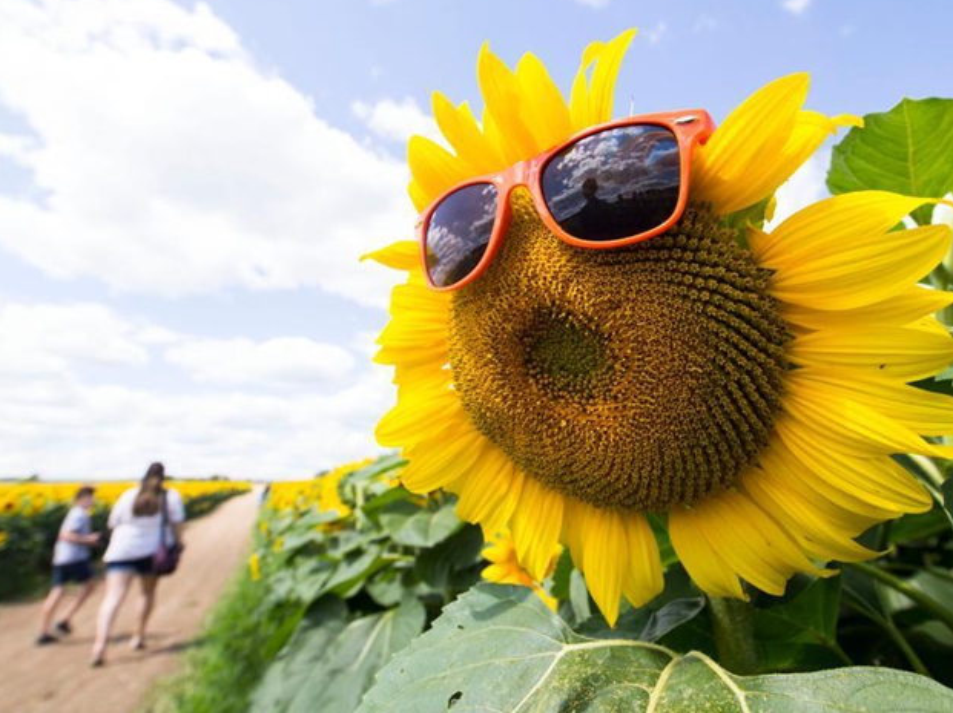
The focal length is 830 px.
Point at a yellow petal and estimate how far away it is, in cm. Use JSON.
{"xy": [895, 400], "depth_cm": 33.5}
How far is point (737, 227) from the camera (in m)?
0.37
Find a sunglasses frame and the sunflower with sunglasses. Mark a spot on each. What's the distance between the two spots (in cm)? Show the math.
Sunglasses frame: pixel (533, 181), depth ≈ 38.2 cm
Sunflower with sunglasses: pixel (657, 336), depth ≈ 36.3 cm
Gap in the image plane ≈ 9.0 cm
Depth gap = 38.2 - 36.3 = 1.9 cm
Straight-line distance = √(gap in the image plane² + depth gap²) = √(9.0² + 1.9²) = 9.2 cm
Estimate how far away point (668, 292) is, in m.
0.36
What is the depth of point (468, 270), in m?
0.41
